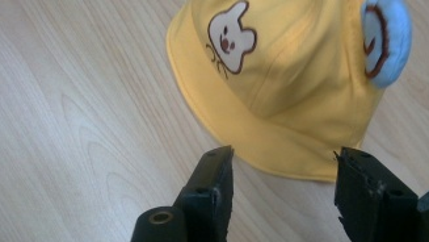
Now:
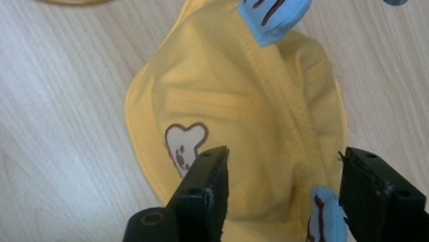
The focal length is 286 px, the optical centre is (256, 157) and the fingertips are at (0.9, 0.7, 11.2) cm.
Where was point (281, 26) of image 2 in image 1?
out of view
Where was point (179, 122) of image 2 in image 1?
[220, 10]
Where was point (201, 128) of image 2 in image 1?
[243, 3]
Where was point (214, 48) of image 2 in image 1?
out of view
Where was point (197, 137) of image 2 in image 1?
[239, 10]
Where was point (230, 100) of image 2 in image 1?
out of view
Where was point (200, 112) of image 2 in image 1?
out of view
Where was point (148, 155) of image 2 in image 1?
[191, 82]
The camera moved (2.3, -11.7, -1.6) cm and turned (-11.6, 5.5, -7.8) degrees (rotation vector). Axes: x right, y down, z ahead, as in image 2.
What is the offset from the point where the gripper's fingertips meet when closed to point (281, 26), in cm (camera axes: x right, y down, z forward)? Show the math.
Match in image 1: out of view, so can't triangulate
Estimated depth ≈ 13.3 cm
Right of the camera = (x − centre x) × depth ÷ focal length = (281 − 256) × 13.3 ÷ 286 = 1.2 cm
Down from the camera = (y − centre y) × depth ÷ focal length = (26 − 157) × 13.3 ÷ 286 = -6.1 cm
From the fingertips = (right, down, depth) − fingertips = (1.2, -6.1, 13.3) − (0.9, 0.7, 11.2) = (0.3, -6.8, 2.1) cm
Would the fingertips close on that exact spot? no
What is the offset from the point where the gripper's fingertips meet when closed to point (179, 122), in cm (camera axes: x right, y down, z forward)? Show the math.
Match in image 1: (220, 10)
Lens distortion: small
Without the rotation = (220, 10) rotated by (11.6, -5.5, 7.8) degrees = (212, -82)
Shift in y = -82 − 122 = -204 px
Pixels from centre = -82 − 157 = -239 px
Depth = (focal length × move down − pixels from centre × move ahead) ÷ shift = (286 × (-11.7) − (-239) × (-1.6)) ÷ (-204) = (-3346.2 − 382.4) ÷ (-204) = -3728.6 ÷ (-204) = 18.3 cm
Right of the camera = (x − centre x) × depth ÷ focal length = (179 − 256) × 18.3 ÷ 286 = -4.9 cm
Down from the camera = (y − centre y) × depth ÷ focal length = (122 − 157) × 18.3 ÷ 286 = -2.2 cm
From the fingertips = (right, down, depth) − fingertips = (-4.9, -2.2, 18.3) − (0.9, 0.7, 11.2) = (-5.8, -2.9, 7.1) cm
Would the fingertips close on that exact spot? no
